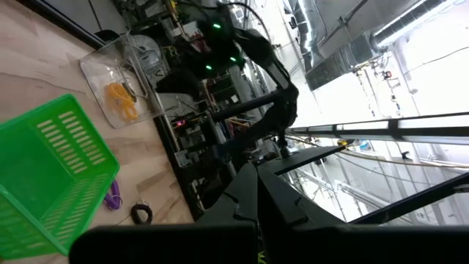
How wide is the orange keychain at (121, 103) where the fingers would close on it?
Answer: about 4.8 cm
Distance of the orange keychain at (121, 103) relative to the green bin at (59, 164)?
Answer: about 24.9 cm
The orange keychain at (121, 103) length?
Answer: about 9.4 cm
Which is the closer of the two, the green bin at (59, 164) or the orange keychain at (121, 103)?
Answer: the green bin
